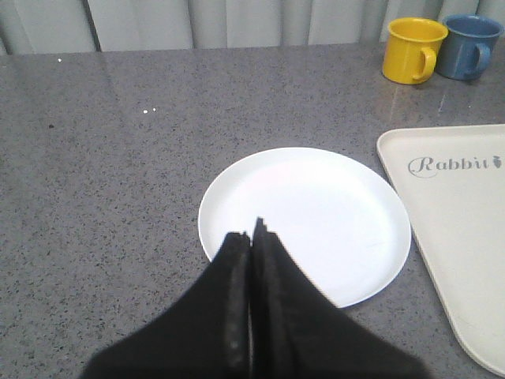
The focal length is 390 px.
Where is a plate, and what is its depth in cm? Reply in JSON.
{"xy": [339, 219], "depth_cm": 36.5}
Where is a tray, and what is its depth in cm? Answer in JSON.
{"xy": [446, 171], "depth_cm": 40.6}
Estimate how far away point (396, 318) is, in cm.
29.3
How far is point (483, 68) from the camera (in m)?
0.516
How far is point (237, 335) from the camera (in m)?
0.066
